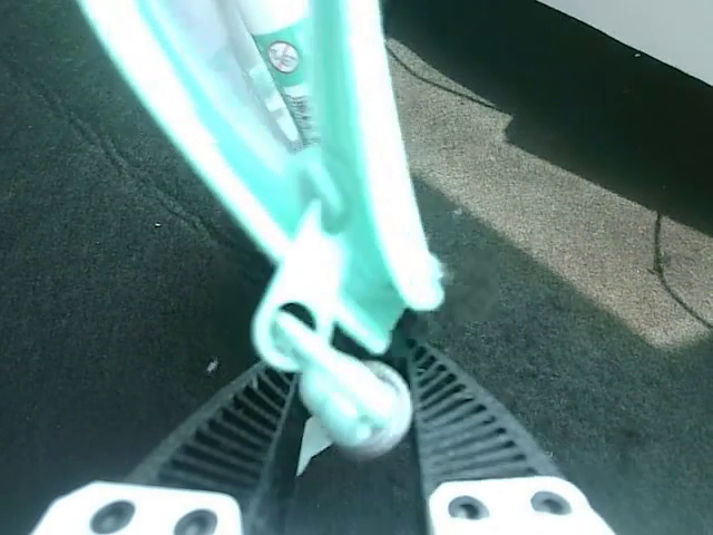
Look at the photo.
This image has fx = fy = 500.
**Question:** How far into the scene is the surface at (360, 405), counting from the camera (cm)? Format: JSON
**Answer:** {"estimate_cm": 10.2}

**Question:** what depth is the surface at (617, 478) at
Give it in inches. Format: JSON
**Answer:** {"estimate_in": 9.4}

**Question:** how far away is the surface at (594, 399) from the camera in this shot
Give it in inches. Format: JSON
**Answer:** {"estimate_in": 10.2}

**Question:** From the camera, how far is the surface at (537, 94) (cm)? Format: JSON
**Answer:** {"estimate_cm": 34.0}

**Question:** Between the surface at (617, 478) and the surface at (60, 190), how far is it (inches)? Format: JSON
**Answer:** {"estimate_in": 13.6}

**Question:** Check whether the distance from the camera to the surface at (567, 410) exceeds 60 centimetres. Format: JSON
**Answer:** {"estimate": false}

